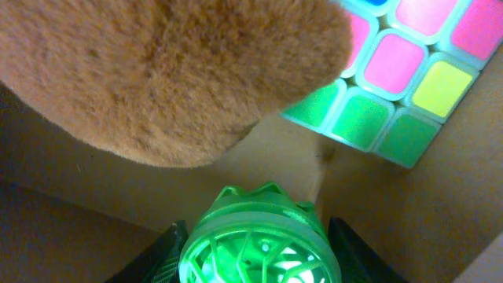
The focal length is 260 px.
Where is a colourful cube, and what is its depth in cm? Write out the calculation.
Location: (364, 111)
Edge pixels: (348, 144), (372, 94)
Span in the image = √((372 − 348)² + (144 − 94)²) = 55 px
Actual span ≈ 1.7 cm
Depth = focal length × actual span ÷ span in the image = 260 × 1.7 ÷ 55 = 8.0 cm
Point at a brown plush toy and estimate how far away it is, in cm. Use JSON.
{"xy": [156, 75], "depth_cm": 6.1}
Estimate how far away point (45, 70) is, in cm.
6.1
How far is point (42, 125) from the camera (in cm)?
13.5
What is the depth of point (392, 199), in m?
0.084
